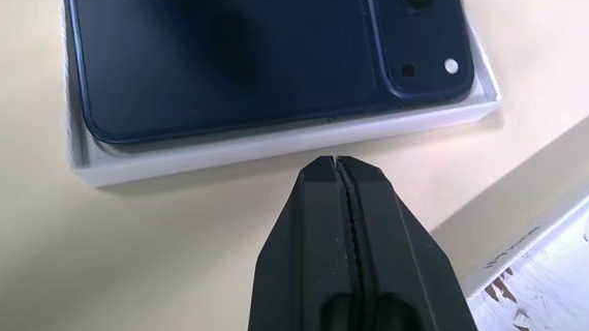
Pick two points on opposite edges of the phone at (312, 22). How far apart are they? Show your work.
Actual size ≈ 14.7 cm
Endpoints: (69, 52), (461, 4)
Size in pixels = √((461 - 69)² + (52 - 4)²) = 395 px
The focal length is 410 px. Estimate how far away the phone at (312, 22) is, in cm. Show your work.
Depth = focal length × actual size / size in pixels = 410 × 14.7 / 395 = 15.3 cm
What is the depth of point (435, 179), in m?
0.172
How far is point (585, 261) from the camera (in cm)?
16.6
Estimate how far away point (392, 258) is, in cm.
6.2
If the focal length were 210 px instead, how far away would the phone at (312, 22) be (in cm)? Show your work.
Depth = focal length × actual size / size in pixels = 210 × 14.7 / 395 = 7.8 cm
